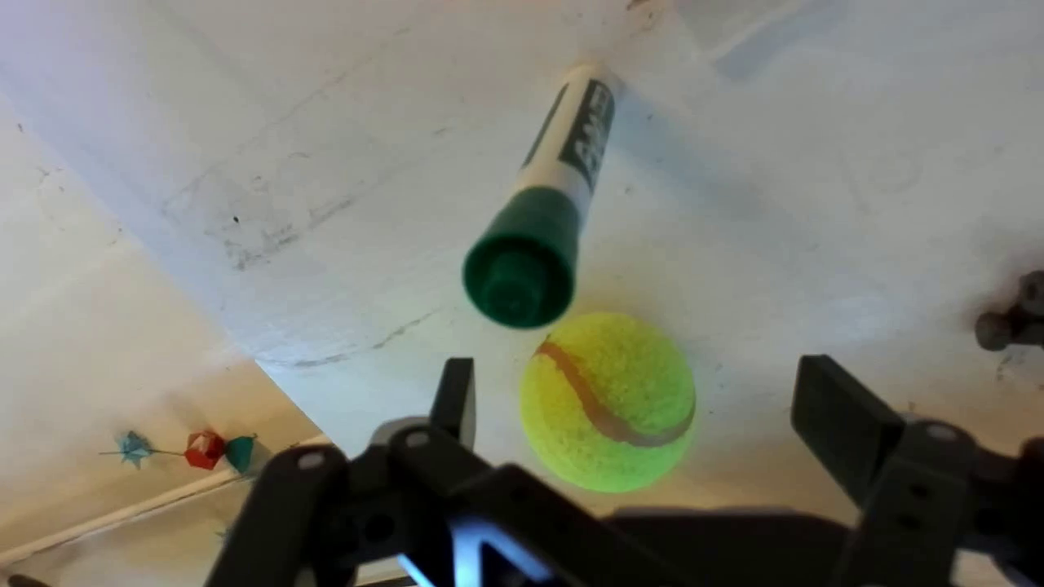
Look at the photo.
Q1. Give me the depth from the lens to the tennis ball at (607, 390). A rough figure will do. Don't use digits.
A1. seven inches

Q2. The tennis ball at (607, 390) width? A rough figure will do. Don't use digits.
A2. two inches

